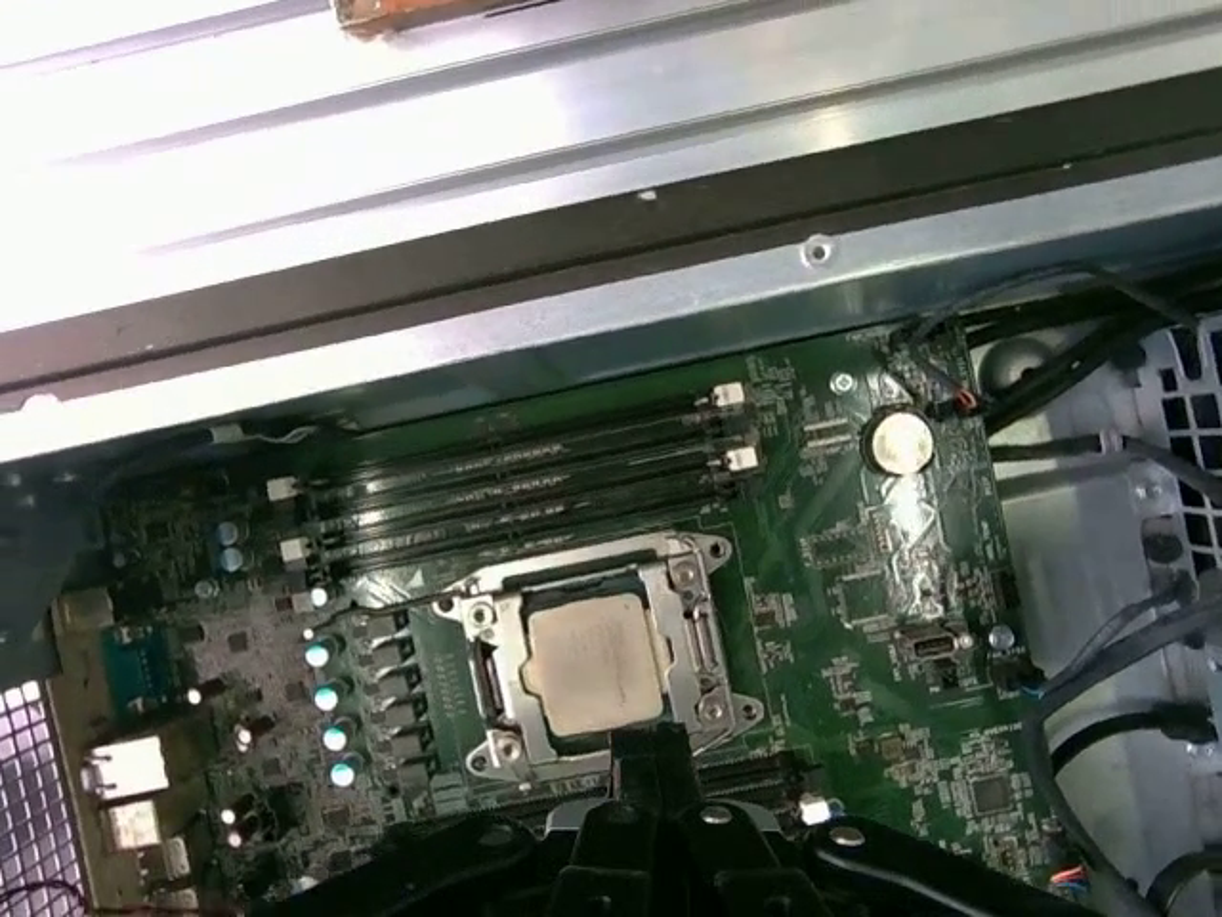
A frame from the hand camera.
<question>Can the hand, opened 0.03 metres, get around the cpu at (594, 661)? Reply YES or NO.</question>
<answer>NO</answer>
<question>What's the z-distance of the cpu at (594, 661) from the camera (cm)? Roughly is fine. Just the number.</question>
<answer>25</answer>
